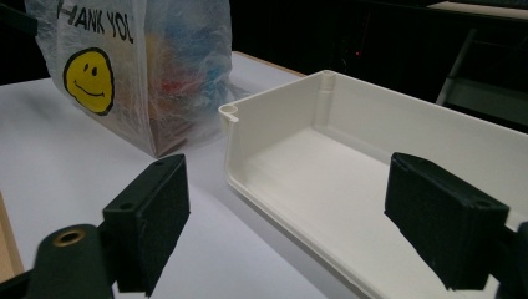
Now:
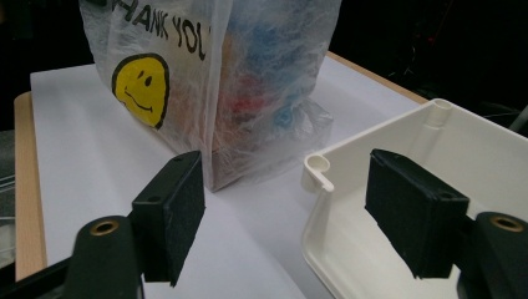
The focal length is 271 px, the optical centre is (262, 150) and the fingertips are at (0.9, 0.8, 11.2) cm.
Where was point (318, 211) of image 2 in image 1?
[230, 140]
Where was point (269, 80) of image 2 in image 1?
[186, 54]
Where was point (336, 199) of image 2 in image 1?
[256, 151]
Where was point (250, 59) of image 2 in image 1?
[168, 38]
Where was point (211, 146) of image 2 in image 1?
[147, 112]
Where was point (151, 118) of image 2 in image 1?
[102, 102]
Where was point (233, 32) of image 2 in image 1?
[151, 18]
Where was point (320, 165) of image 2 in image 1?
[231, 110]
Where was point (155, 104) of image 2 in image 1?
[104, 88]
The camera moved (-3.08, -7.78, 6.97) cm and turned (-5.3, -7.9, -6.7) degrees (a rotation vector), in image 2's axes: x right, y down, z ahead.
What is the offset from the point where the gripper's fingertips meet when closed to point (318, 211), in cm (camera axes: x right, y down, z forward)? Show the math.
Match in image 1: (230, 140)
Lens distortion: small
Corrected for the turn = (230, 140) rotated by (5.3, 7.9, 6.7) degrees = (270, 113)
Shift in y = 113 - 211 = -98 px
Pixels from centre = 113 - 150 = -37 px
Depth = (focal length · move down - pixels from centre · move ahead) / shift = (271 · (-7.78) - (-37) · 6.97) / (-98) = (-2108.38 - (-257.89)) / (-98) = -1850.49 / (-98) = 18.9 cm
Right of the camera = (x - centre x) · depth / focal length = (318 - 262) · 18.9 / 271 = 3.9 cm
Down from the camera = (y - centre y) · depth / focal length = (211 - 150) · 18.9 / 271 = 4.3 cm
From the fingertips = (right, down, depth) - fingertips = (3.9, 4.3, 18.9) - (0.9, 0.8, 11.2) = (3.0, 3.5, 7.7) cm
Would closing now pinch that exact spot? no
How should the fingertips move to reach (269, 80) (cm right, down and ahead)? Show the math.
Match in image 1: (186, 54)
Lens distortion: small
Corrected for the turn = (186, 54) rotated by (5.3, 7.9, 6.7) degrees = (236, 21)
Shift in y = 21 - 80 = -59 px
Pixels from centre = 21 - 150 = -129 px
Depth = (focal length · move down - pixels from centre · move ahead) / shift = (271 · (-7.78) - (-129) · 6.97) / (-59) = (-2108.38 - (-899.13)) / (-59) = -1209.25 / (-59) = 20.5 cm
Right of the camera = (x - centre x) · depth / focal length = (269 - 262) · 20.5 / 271 = 0.5 cm
Down from the camera = (y - centre y) · depth / focal length = (80 - 150) · 20.5 / 271 = -5.3 cm
From the fingertips = (right, down, depth) - fingertips = (0.5, -5.3, 20.5) - (0.9, 0.8, 11.2) = (-0.4, -6.1, 9.3) cm
Would closing now pinch that exact spot? no
